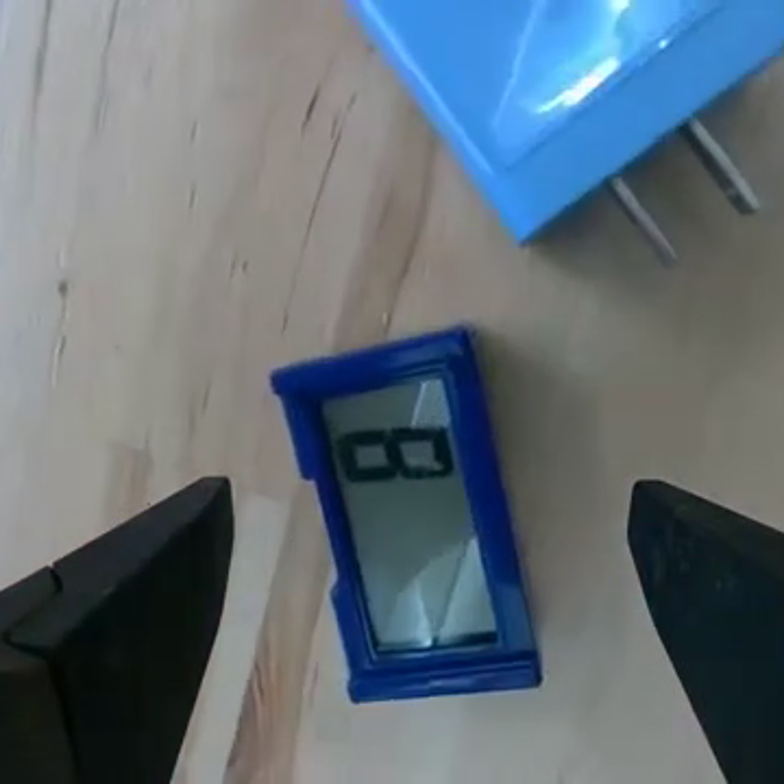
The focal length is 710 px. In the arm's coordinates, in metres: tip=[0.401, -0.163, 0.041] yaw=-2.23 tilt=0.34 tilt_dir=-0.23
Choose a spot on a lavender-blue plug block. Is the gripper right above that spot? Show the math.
Lavender-blue plug block: at (578, 99)
Going straight down, the gripper lands at: (433, 505)
Gap right in the picture ≈ 0.020 m
Gap up in the picture ≈ 0.060 m
Picture right, in the arm's axes = (cos(yaw), sin(yaw)) = (cos(-2.23), sin(-2.23)) = (-0.612, -0.790)
Picture up, in the arm's axes = (-sin(yaw), cos(yaw)) = (0.790, -0.612)
Move = gap right × picture right + gap up × picture up = 0.020 × (-0.612, -0.790) + 0.060 × (0.790, -0.612) = (0.035, -0.053) m
New position = tip + move = (0.401, -0.163) + (0.035, -0.053) = (0.436, -0.216) m
Distance to move = √(0.035² + (-0.053)²) = 0.064 m
Lined up (within 0.02 m)? 0.064 ≥ 0.02, so no
